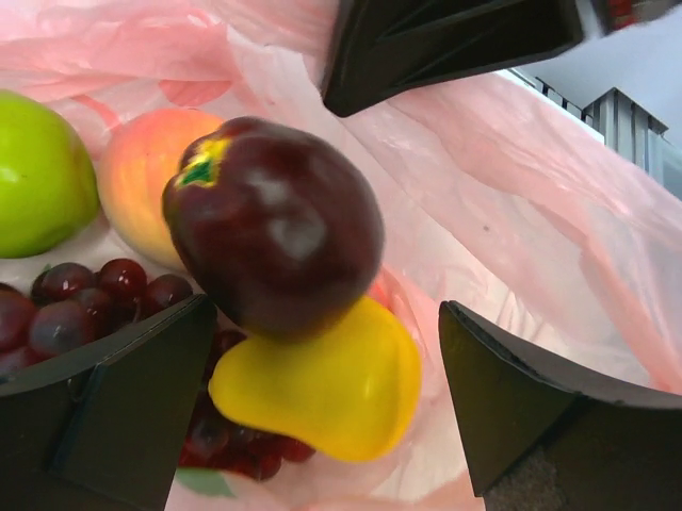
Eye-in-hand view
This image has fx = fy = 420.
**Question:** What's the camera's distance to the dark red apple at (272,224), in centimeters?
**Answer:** 12.3cm

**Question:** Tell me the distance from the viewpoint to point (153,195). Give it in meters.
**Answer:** 0.175m

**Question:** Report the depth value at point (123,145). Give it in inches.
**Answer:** 7.0in

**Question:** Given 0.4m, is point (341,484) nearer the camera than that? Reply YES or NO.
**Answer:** YES

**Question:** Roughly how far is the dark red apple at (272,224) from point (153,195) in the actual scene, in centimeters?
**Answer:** 8.0cm

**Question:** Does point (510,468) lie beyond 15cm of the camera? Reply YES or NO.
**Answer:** NO

